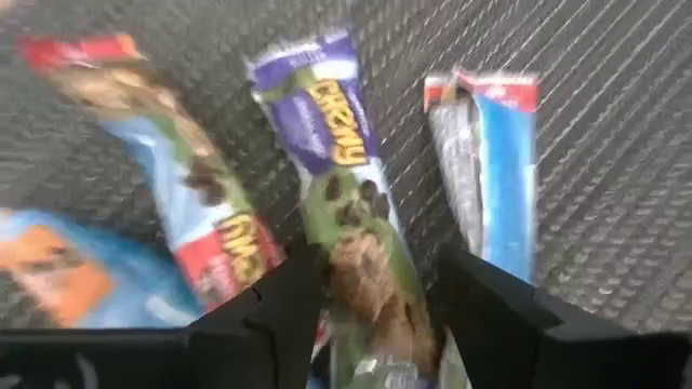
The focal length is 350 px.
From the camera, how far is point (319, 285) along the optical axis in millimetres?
98

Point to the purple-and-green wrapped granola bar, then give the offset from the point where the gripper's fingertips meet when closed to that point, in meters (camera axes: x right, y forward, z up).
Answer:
[351, 216], offset (-0.009, 0.003, 0.013)

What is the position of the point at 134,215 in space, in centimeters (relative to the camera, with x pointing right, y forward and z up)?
(-8.0, 13.1, -0.7)

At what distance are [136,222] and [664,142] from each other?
211 mm

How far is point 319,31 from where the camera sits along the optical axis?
5.58 inches

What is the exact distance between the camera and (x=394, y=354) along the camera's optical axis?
10.8cm

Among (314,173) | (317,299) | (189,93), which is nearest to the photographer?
(317,299)

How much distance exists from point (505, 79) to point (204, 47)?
0.390ft

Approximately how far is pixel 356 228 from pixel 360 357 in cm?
4.0

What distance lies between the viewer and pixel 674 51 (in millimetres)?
147

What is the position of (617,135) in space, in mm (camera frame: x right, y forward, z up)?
(111, 142, 26)

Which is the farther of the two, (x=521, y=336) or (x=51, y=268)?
(x=51, y=268)

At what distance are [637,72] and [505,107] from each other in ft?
0.237

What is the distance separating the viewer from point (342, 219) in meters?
0.112

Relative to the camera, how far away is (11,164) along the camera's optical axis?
0.131 m

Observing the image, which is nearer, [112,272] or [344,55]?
[112,272]

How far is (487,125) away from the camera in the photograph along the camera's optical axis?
11.7cm

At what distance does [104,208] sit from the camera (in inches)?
5.13
